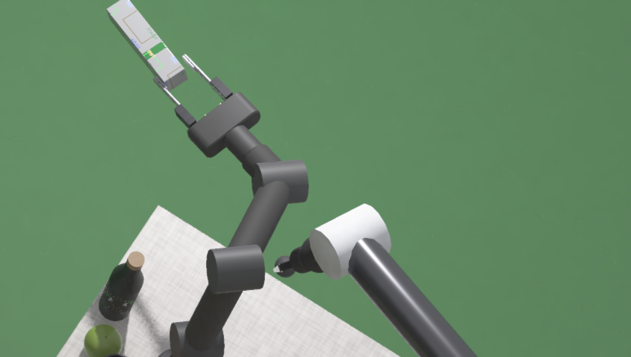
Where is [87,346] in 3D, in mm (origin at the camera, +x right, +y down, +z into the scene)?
(-412, 303, 4859)

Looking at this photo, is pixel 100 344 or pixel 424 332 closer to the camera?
pixel 424 332

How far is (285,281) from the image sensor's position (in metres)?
6.050

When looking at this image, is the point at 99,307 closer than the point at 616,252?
Yes

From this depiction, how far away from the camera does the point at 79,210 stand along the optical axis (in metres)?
6.002

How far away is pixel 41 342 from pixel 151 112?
0.625 m

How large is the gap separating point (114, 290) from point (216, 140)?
1.201 feet

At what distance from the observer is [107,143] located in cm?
608.4

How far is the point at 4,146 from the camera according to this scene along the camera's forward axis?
6021 mm

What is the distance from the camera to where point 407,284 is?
14.653 ft

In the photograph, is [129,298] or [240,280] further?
[129,298]

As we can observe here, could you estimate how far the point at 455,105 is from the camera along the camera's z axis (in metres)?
6.338

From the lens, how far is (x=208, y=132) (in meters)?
4.671

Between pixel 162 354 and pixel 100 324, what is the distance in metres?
0.126

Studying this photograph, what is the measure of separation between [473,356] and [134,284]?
730mm

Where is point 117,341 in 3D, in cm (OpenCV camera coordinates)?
(-35.9, 29.4, 486.3)

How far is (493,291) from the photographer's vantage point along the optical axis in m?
6.164
